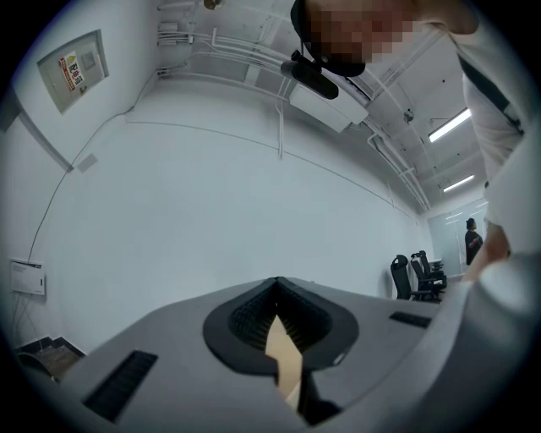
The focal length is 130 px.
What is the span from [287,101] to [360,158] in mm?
1675

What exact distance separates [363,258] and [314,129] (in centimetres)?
188.2

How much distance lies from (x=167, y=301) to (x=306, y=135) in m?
2.114

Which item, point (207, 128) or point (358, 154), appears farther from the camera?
point (358, 154)

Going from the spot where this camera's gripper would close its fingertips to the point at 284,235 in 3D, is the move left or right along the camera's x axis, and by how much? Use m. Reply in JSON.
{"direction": "right", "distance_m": 0.080}

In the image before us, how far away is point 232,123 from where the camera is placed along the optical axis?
3.580 ft

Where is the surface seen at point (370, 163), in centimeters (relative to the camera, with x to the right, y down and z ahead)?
(210.9, -112.8, 223.4)

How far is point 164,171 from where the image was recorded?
2.355ft

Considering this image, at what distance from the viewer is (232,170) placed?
927 mm

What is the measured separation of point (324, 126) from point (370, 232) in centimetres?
186.5

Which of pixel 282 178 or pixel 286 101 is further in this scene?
pixel 286 101

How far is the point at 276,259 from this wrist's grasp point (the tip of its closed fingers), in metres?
0.769

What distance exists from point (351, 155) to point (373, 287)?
6.756 ft

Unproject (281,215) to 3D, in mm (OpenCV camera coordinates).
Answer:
(72, -6, 967)

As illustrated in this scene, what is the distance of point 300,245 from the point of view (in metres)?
0.945

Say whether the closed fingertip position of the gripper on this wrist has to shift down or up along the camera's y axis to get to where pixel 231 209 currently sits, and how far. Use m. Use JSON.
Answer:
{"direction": "up", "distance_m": 0.099}

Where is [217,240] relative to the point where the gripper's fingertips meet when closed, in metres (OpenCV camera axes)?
(-0.340, 0.096, 0.623)

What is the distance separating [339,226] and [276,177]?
77.8cm

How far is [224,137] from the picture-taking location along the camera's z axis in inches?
39.43

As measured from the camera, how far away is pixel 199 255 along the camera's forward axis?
66.3 centimetres

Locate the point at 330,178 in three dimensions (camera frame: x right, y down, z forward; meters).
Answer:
(0.689, -0.449, 1.396)

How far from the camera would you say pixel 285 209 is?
0.996m

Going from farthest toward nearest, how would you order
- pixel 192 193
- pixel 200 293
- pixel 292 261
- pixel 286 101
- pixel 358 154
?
pixel 358 154 > pixel 286 101 > pixel 292 261 > pixel 192 193 > pixel 200 293

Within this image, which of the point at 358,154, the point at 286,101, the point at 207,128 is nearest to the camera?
the point at 207,128

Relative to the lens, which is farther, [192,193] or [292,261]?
[292,261]

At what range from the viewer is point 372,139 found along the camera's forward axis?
5.262 feet

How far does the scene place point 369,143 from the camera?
1.578 metres
